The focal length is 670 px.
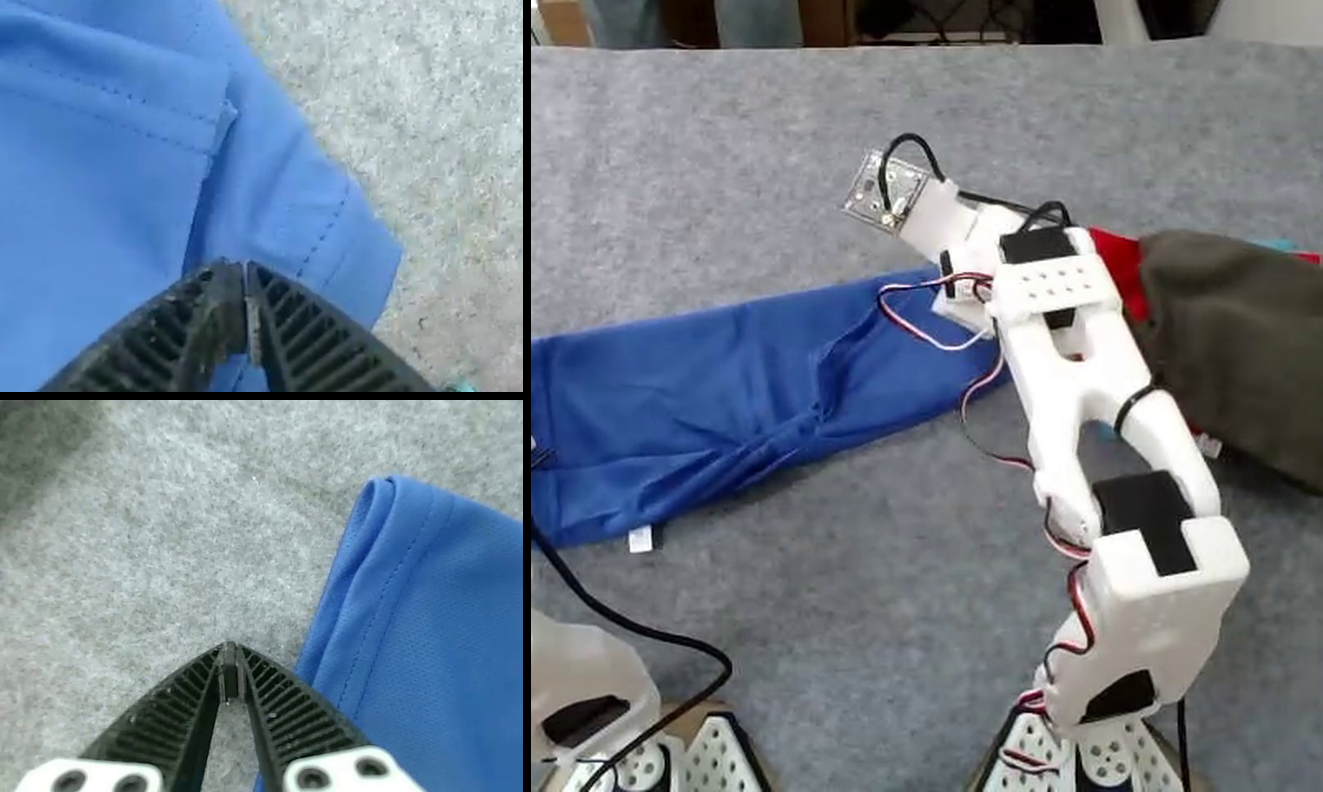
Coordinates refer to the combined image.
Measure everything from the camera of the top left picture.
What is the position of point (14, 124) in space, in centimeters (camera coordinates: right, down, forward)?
(-5.0, -1.4, 13.8)

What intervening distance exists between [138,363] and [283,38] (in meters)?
0.091

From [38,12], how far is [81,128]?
2.4 centimetres

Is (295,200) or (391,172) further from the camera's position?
(391,172)

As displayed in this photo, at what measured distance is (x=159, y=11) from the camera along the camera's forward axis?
14.0 cm

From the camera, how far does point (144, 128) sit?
14.1 cm

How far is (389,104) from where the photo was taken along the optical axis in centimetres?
17.6

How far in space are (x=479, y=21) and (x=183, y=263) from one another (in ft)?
0.343

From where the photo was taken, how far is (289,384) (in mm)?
100

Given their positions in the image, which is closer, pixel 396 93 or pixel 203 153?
pixel 203 153

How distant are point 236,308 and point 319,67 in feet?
0.235

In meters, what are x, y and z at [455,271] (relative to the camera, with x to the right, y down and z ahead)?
(0.056, 0.022, 0.192)

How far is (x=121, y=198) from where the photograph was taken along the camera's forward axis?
5.64 inches

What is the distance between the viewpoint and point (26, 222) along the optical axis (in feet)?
0.458

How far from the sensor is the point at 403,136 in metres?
0.179

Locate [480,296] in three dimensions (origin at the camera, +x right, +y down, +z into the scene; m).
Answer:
(0.064, 0.030, 0.196)

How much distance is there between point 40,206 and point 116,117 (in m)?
0.024

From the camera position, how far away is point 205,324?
115 millimetres

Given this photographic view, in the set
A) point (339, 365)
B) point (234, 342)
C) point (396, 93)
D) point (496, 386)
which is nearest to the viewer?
point (339, 365)

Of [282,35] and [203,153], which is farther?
[282,35]

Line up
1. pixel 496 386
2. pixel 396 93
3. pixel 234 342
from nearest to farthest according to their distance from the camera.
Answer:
pixel 234 342
pixel 396 93
pixel 496 386

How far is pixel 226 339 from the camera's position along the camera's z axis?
0.124 metres
